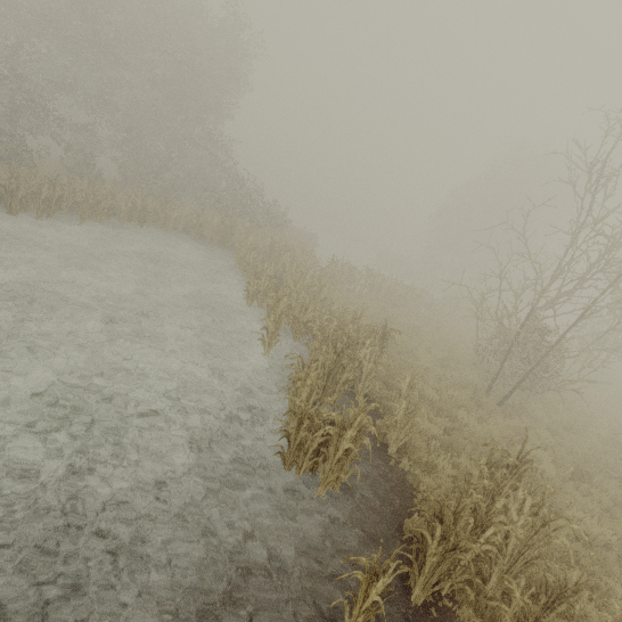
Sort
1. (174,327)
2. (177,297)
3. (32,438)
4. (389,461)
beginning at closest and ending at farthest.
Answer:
(32,438), (389,461), (174,327), (177,297)

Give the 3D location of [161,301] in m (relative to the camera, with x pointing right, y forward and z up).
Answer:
(-4.95, 12.42, 0.29)

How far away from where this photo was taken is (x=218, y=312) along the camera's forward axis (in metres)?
13.0

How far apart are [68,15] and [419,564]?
31.7 metres

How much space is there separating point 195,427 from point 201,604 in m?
3.23

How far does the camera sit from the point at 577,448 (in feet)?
34.0

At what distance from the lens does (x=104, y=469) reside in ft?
18.3

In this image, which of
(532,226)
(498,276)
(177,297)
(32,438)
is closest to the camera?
(32,438)

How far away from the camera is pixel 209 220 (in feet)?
78.1

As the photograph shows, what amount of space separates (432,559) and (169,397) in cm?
573

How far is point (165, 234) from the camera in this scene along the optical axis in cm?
2201

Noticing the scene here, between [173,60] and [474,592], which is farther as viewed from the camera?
[173,60]

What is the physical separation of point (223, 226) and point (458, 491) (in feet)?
67.4

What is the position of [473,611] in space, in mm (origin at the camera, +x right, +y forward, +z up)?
(2322, 4960, -4285)

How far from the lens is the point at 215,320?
12.3 m

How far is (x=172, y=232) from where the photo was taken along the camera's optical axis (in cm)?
2292

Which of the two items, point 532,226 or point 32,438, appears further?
point 532,226

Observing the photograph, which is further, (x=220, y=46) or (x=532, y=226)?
(x=532, y=226)

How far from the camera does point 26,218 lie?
15987mm

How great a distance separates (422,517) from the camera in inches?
233

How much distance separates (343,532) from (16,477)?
15.4 ft

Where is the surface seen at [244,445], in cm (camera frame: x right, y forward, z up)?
(-125, 695, -259)
